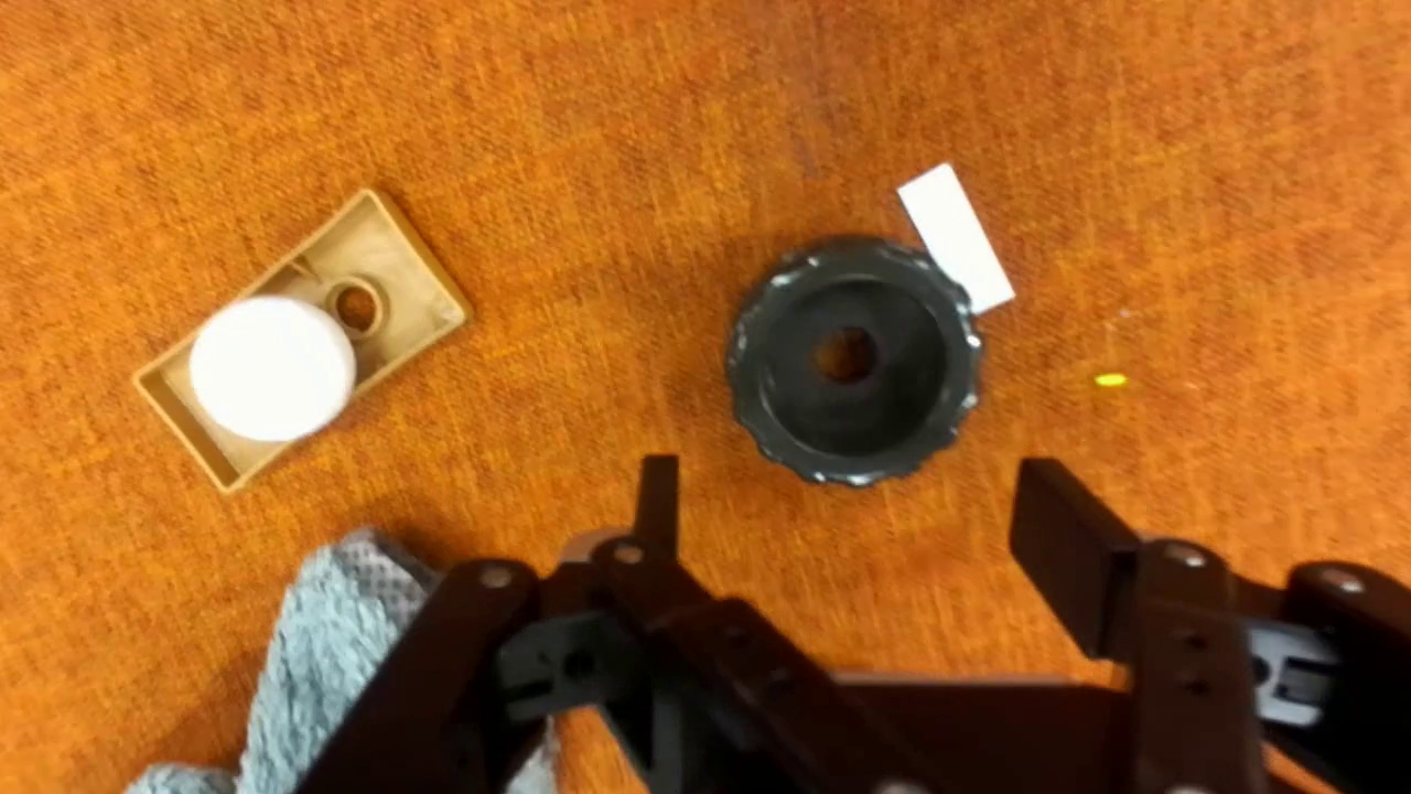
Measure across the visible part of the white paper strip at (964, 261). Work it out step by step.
Real span ~ 3.9 cm
Edge pixels: (921, 174), (989, 310)
Span in the image = sqrt((989 - 921)**2 + (310 - 174)**2) = 152 px
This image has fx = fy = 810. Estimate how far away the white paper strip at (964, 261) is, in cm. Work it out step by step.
Depth = focal length * real span / span in the image = 810 * 3.9 / 152 = 20.8 cm
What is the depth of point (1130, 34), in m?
0.194
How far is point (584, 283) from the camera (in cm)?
22.1
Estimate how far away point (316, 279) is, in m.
0.226
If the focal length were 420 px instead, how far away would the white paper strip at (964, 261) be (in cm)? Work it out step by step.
Depth = focal length * real span / span in the image = 420 * 3.9 / 152 = 10.8 cm
